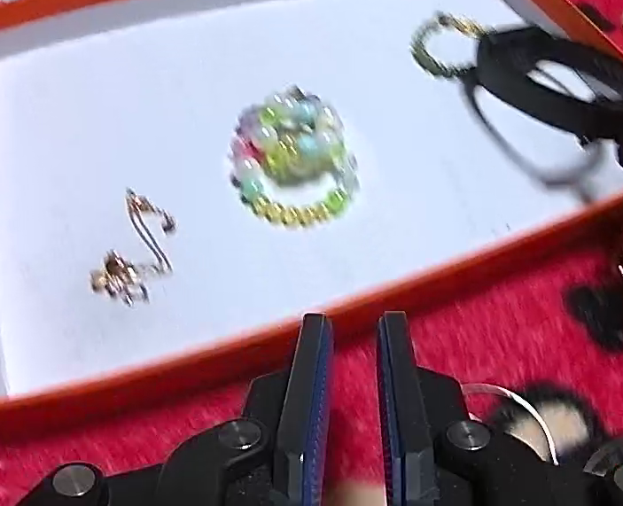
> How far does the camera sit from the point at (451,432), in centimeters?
The point at (451,432) sits about 8.0 cm away.
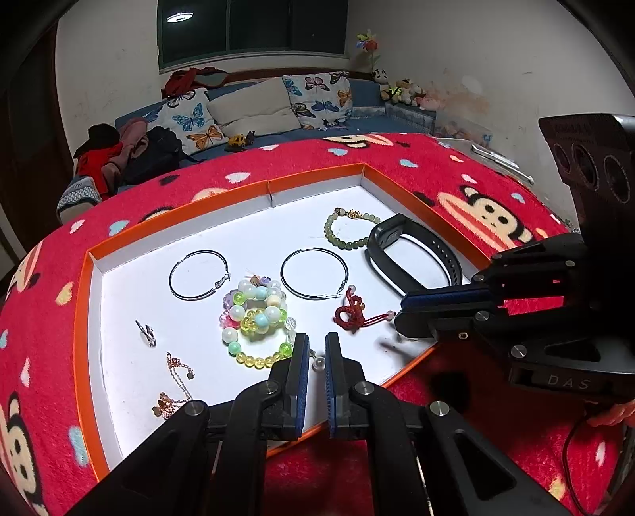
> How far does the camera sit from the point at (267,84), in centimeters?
The point at (267,84) sits about 126.2 cm away.
